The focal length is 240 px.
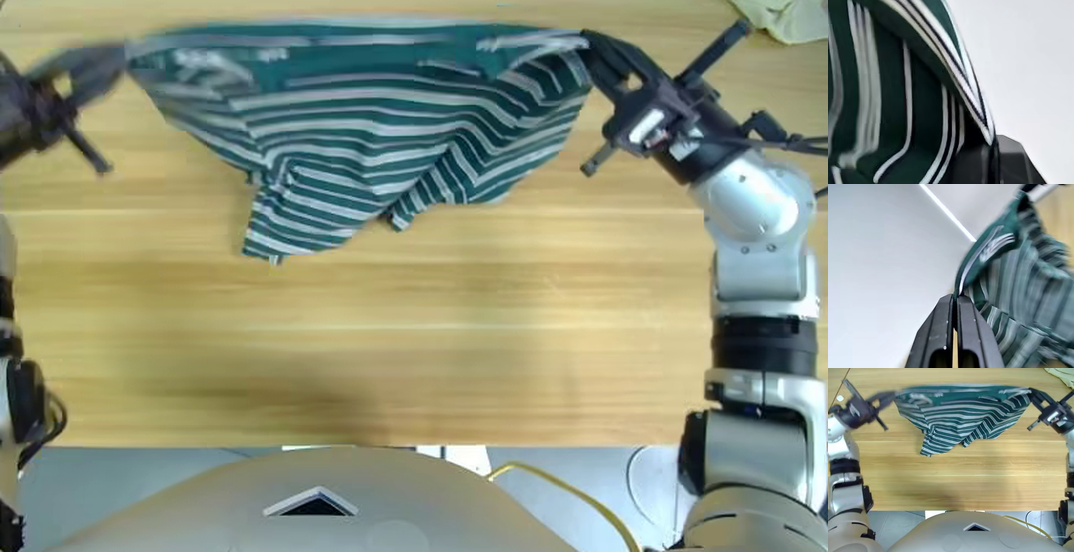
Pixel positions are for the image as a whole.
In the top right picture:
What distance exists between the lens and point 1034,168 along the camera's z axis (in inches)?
2.58

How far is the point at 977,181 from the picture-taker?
0.203 ft

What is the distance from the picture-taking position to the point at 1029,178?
61 mm

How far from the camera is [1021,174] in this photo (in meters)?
0.063
